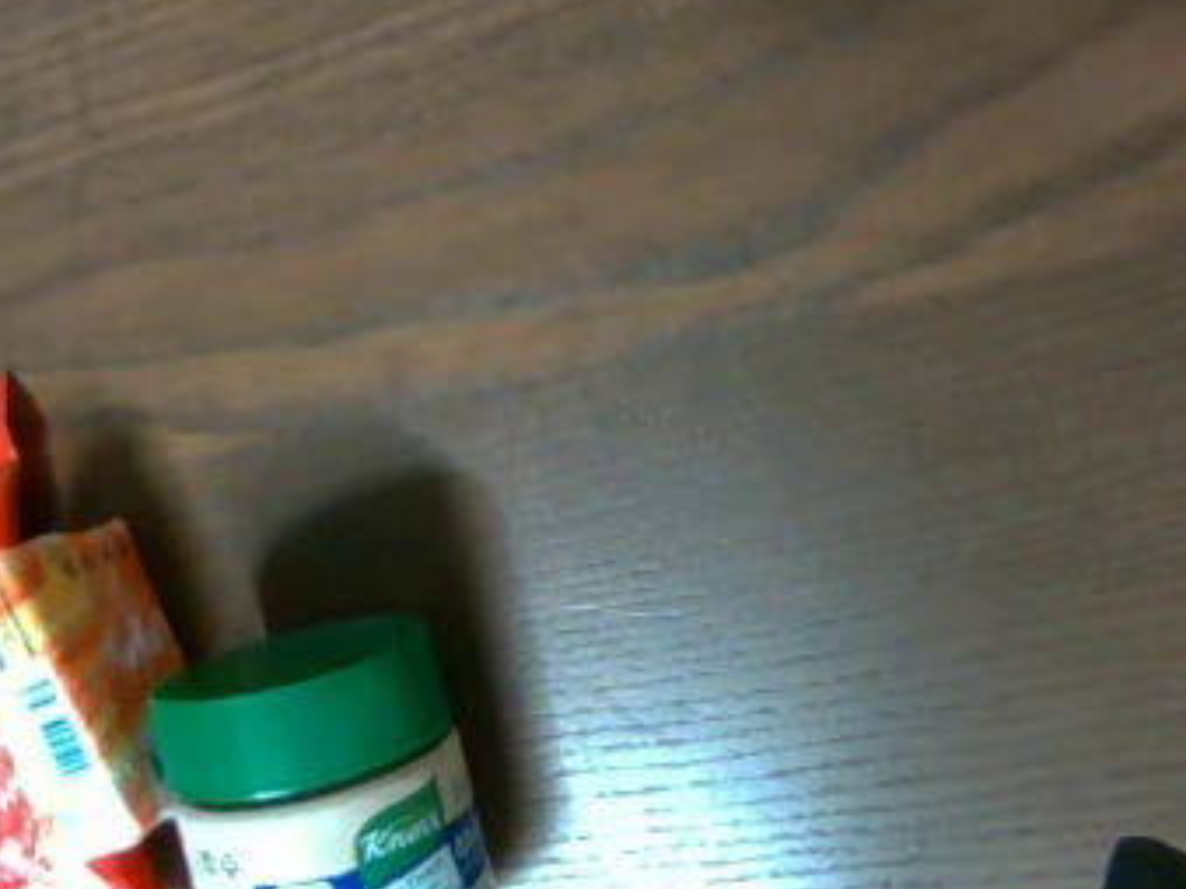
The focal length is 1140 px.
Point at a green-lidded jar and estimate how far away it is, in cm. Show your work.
Position in the image: (306, 729)
Edges: (195, 876), (469, 804)
Size in the image = √((469 - 195)² + (876 - 804)²) = 283 px
Physical size ≈ 6.1 cm
Depth = focal length · physical size / size in the image = 1140 · 6.1 / 283 = 24.6 cm
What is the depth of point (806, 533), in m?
0.256
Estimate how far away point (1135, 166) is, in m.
0.224
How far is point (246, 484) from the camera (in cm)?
29.2
